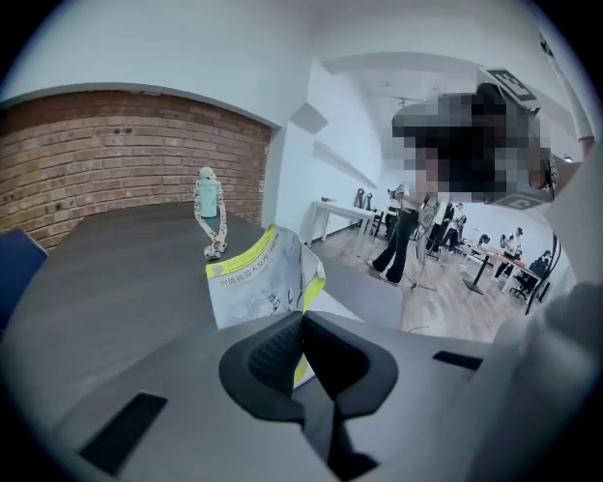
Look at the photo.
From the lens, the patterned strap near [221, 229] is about 52.3 cm away.
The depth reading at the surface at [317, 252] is 248.3 cm.
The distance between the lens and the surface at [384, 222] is 496.4 cm.
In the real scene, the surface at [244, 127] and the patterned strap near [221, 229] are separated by 106.5 cm, point to point.
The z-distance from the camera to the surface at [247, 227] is 60.9 cm.
